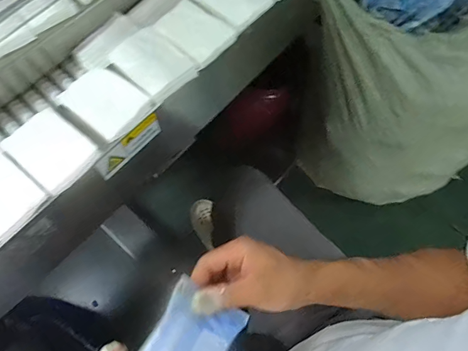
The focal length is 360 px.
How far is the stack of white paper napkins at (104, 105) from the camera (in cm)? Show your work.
Endpoints: (76, 80), (134, 126)
Real span: about 9.6 cm
Span in pixels = sqrt((134 - 76)^2 + (126 - 80)^2) = 74 px
Depth = focal length * real span / span in pixels = 360 * 9.6 / 74 = 46.7 cm
